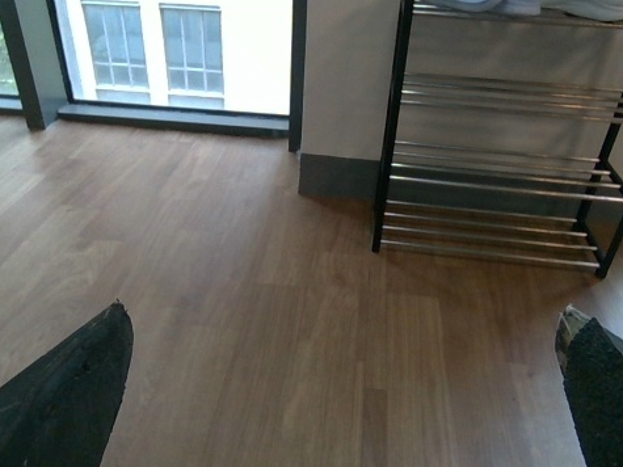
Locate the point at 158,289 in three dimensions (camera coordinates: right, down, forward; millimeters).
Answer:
(-296, 107, 1003)

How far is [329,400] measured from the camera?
0.812m

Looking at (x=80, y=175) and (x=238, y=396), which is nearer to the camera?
(x=238, y=396)

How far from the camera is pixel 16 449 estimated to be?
2.59 inches

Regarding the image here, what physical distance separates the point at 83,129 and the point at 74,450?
169.9 cm

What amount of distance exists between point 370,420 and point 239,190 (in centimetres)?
70.5

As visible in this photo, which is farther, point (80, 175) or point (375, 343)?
point (80, 175)

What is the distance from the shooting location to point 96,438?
0.087 metres

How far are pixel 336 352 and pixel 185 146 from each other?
876mm

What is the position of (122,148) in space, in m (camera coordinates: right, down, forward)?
(-0.549, -0.246, 1.490)

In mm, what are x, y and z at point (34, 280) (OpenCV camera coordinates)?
(-544, 92, 1009)

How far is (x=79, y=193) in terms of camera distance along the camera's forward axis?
128.2 centimetres

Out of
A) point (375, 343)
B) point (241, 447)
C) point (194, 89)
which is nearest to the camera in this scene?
point (241, 447)

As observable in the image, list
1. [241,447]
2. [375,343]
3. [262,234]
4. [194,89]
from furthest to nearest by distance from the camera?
[194,89], [262,234], [375,343], [241,447]

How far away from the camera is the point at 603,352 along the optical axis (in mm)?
88

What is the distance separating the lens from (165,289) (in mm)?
1003

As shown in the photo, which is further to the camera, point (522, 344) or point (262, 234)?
point (262, 234)

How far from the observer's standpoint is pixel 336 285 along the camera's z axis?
1030mm

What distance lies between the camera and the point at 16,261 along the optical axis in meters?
1.051

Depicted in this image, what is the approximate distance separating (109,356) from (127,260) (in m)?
1.041

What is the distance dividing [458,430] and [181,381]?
1.396 ft

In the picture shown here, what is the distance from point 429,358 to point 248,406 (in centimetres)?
30.8

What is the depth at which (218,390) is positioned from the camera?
0.822 metres
